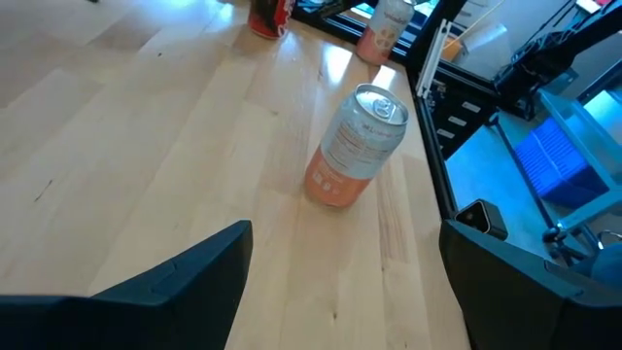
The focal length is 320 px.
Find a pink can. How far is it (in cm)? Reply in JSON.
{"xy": [355, 146], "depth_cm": 27.4}
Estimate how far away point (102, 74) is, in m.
0.343
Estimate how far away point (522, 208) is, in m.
2.115
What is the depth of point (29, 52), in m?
0.325
